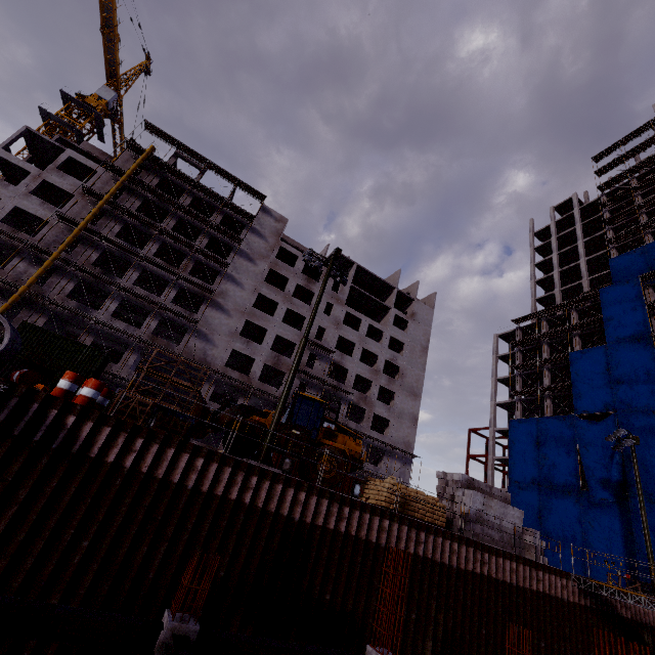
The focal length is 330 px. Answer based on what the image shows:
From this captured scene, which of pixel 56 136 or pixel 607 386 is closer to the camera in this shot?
pixel 607 386

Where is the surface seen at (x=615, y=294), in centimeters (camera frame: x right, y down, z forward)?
(3461, -400, 3934)

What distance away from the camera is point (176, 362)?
1248 centimetres

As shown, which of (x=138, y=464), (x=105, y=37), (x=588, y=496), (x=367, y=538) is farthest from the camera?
(x=105, y=37)

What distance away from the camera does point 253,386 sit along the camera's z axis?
35.0 meters

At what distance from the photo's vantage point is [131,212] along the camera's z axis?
34.9 m

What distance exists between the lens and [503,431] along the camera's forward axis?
4681cm

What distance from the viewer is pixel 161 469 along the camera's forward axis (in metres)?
10.4

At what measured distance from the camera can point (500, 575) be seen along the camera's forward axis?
15.4 meters

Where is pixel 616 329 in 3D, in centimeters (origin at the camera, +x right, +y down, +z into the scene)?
(3311, 18, 3750)

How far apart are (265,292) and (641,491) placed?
3947 cm

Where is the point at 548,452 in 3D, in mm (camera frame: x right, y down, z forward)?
(25443, 14463, 37781)

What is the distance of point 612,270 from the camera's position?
45.1 metres

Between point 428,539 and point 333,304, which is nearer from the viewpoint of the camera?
point 428,539

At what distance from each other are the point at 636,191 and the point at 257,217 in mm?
56054

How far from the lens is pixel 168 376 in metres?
12.2

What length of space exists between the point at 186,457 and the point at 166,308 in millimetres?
26759

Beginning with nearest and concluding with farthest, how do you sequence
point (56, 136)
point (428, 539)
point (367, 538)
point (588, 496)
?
point (367, 538) → point (428, 539) → point (588, 496) → point (56, 136)

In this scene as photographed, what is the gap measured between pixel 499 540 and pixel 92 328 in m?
35.9

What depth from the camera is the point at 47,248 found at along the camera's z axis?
103 ft

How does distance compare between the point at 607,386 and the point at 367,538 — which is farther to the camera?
the point at 607,386

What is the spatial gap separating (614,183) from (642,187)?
16.3 ft

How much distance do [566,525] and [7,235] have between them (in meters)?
60.3
